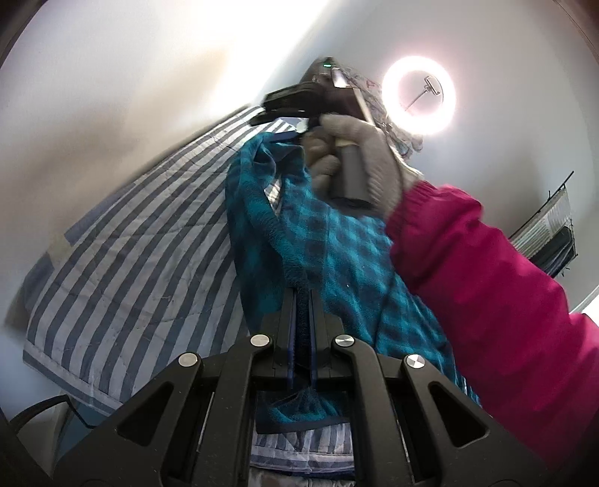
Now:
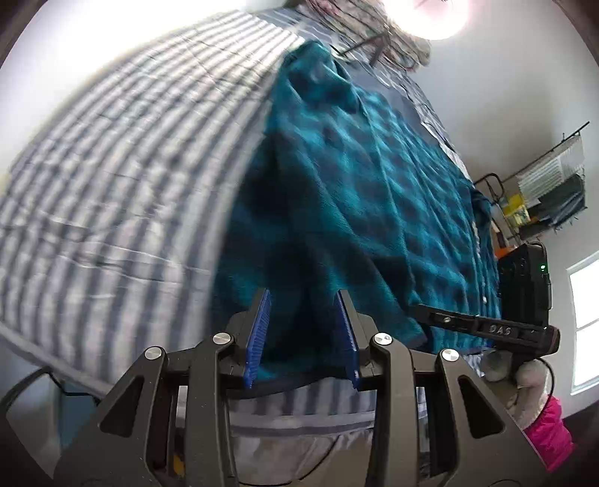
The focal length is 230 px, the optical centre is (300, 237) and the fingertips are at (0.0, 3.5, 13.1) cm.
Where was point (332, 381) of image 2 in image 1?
[330, 430]
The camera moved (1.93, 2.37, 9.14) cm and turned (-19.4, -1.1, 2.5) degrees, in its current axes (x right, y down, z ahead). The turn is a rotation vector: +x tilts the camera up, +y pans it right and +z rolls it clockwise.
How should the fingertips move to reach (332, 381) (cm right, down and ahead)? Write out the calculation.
Same point in image 1: (330, 430)
Lens distortion: too large to triangulate
Estimated depth ≈ 15.8 cm
Right of the camera ≈ 2.5 cm
Down from the camera ≈ 11.6 cm
From the fingertips = (right, down, depth) − fingertips = (2.5, 11.6, 15.8) − (0.0, 3.5, 13.1) = (2.5, 8.1, 2.7) cm
Would the fingertips close on that exact spot? no
